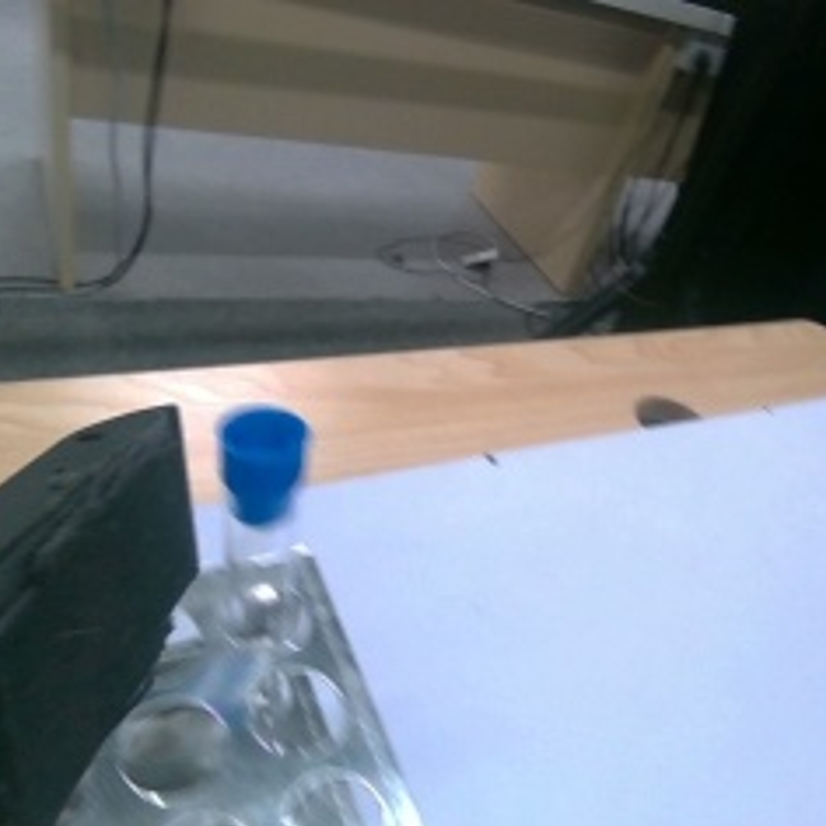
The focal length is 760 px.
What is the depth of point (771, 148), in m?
1.338
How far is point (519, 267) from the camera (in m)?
2.030
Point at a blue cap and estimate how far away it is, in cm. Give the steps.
Pixel: (264, 432)
Endpoints: (264, 407), (264, 523)
Apparent size = 523 − 407 = 116 px
Physical size ≈ 2.2 cm
Distance = focal length × physical size ÷ apparent size = 760 × 2.2 ÷ 116 = 14.4 cm
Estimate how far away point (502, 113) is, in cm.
159.3
